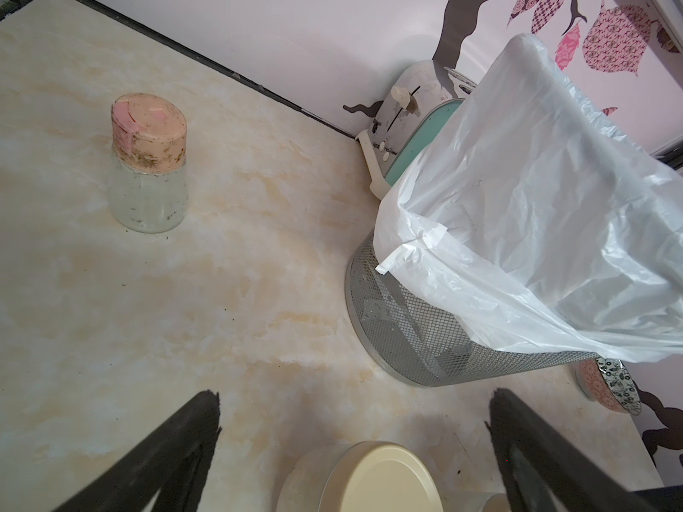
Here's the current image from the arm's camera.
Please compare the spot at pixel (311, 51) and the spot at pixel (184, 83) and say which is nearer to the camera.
spot at pixel (184, 83)
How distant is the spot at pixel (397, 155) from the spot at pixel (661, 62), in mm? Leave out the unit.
556
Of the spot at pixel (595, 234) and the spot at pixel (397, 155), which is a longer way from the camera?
spot at pixel (397, 155)
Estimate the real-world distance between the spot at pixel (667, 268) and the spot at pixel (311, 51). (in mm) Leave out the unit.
504
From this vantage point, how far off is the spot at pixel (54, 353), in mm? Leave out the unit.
215
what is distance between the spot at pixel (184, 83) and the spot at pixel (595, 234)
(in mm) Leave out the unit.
469
